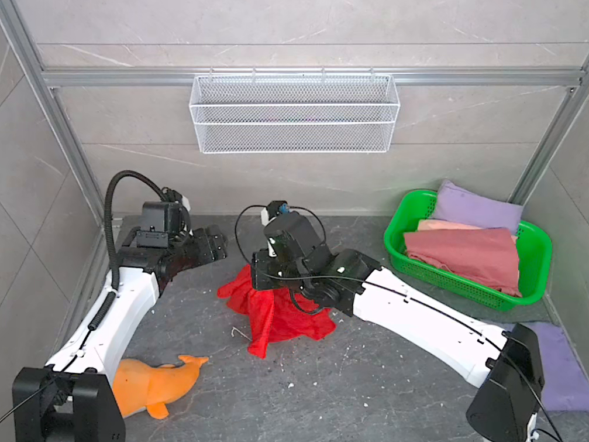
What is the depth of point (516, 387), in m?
0.463
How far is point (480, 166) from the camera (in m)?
1.147
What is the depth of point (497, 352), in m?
0.481
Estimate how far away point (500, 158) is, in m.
1.120
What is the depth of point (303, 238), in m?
0.592
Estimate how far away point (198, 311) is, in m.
1.029
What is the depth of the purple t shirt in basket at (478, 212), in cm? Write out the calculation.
Real span ~ 22.4 cm
Edge pixels: (435, 196), (520, 227)
Span in the image = sqrt((520 - 435)**2 + (227 - 196)**2) = 90 px
Focal length ~ 430 px
Distance from the camera = focal length * real span / span in the image = 430 * 22.4 / 90 = 107.0 cm
